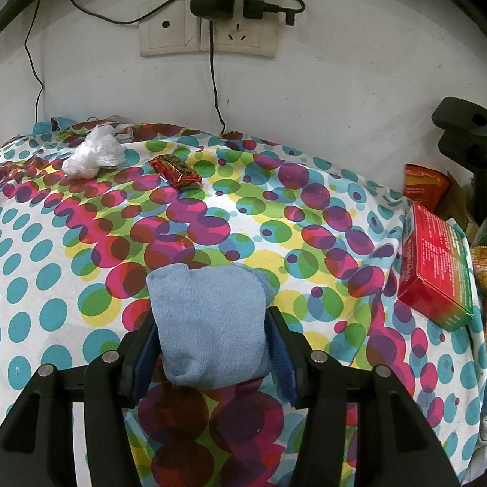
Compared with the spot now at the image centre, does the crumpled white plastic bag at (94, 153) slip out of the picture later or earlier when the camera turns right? Earlier.
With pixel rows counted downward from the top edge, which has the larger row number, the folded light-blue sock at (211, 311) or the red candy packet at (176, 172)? The folded light-blue sock.
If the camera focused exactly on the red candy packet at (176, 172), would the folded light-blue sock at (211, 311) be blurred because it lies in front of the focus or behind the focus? In front of the focus.
